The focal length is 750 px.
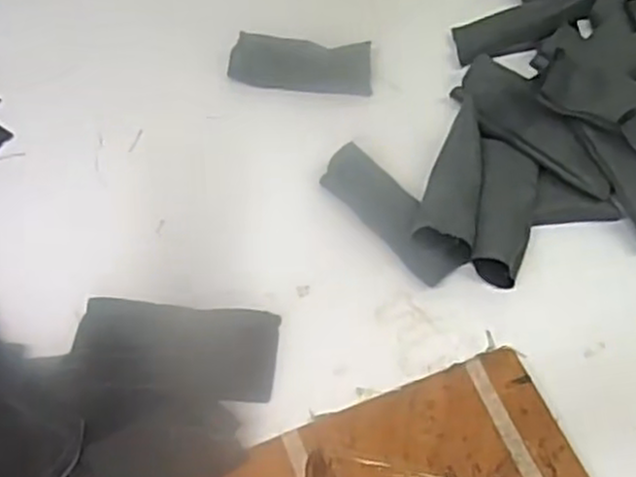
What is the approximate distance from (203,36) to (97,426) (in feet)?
1.07

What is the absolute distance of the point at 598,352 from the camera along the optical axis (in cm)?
43.8

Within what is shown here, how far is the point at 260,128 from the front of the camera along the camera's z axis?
1.726 ft

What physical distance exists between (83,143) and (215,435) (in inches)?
9.39

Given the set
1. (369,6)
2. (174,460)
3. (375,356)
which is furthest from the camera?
(369,6)

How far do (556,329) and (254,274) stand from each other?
0.19 m

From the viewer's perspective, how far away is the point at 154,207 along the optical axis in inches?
19.45

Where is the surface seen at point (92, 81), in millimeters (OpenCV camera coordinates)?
(-169, -118, 562)

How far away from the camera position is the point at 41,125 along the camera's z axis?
1.743 ft

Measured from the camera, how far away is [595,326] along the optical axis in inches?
17.67

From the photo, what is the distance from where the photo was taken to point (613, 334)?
1.458 ft

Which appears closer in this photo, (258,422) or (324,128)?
(258,422)

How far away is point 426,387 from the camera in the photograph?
16.24 inches

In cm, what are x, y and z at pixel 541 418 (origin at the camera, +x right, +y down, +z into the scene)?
(12.0, 9.7, 40.4)

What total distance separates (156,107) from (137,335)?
18.9cm

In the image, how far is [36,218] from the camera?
1.596 feet

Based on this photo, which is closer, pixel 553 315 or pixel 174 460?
pixel 174 460

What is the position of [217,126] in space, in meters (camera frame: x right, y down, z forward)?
(-0.071, -0.079, 0.529)

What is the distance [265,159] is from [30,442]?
9.10 inches

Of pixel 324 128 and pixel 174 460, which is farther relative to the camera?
pixel 324 128

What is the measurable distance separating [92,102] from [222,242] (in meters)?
0.16

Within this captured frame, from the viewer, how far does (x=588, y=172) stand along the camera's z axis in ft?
1.56

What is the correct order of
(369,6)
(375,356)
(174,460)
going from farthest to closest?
(369,6), (375,356), (174,460)
